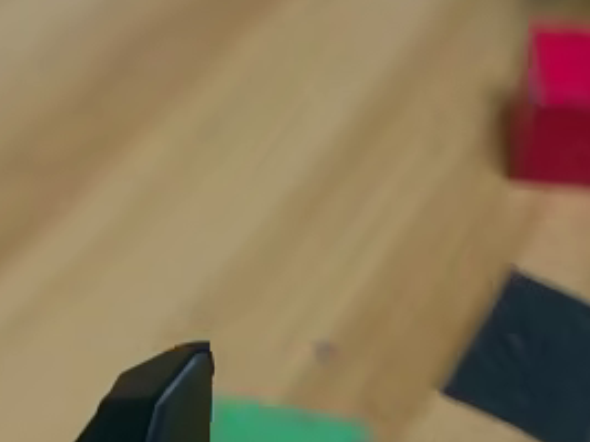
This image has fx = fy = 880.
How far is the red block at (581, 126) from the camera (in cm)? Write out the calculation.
Physical size ~ 5.1 cm
Opposite edges: (577, 185), (589, 33)
Apparent size = sqrt((589 - 577)**2 + (185 - 33)**2) = 152 px
Depth = focal length * physical size / apparent size = 880 * 5.1 / 152 = 29.5 cm
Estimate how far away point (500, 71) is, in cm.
34.0
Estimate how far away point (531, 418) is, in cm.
25.3
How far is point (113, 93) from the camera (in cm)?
32.0
